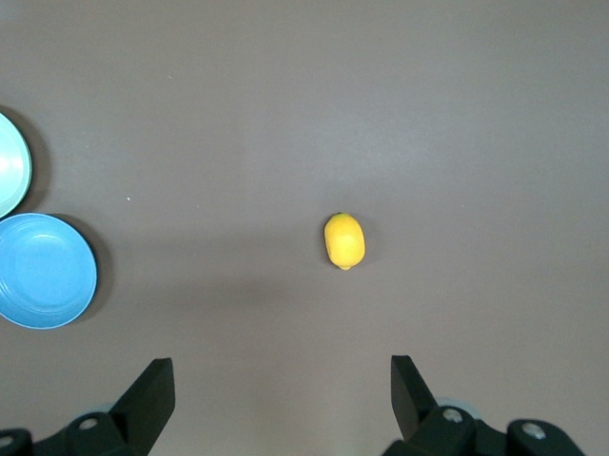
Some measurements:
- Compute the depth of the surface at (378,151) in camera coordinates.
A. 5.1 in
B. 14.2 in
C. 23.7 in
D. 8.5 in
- C. 23.7 in
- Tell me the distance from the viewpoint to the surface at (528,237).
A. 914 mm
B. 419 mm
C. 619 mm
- C. 619 mm
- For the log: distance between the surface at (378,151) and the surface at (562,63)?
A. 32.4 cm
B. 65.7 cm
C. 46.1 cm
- A. 32.4 cm
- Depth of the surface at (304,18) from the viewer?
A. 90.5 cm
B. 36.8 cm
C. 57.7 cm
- C. 57.7 cm
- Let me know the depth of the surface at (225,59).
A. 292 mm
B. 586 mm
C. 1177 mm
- B. 586 mm
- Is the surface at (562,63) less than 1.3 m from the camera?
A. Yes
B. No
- A. Yes
